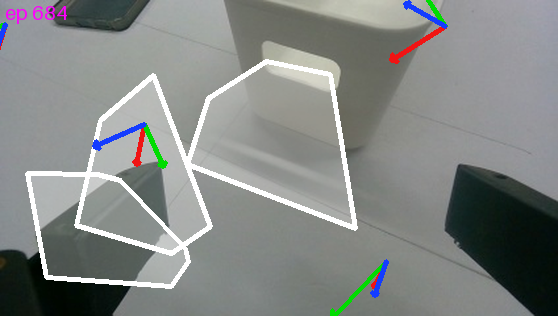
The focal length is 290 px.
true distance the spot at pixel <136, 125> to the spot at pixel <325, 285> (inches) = 6.6
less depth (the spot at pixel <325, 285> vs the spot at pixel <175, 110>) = spot at pixel <325, 285>
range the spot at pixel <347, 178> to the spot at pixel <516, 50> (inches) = 7.7
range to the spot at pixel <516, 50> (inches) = 9.4
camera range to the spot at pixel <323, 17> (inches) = 4.4
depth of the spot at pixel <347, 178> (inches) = 7.1
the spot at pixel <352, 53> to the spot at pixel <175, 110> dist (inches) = 5.7
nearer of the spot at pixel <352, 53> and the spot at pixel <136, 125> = spot at pixel <352, 53>
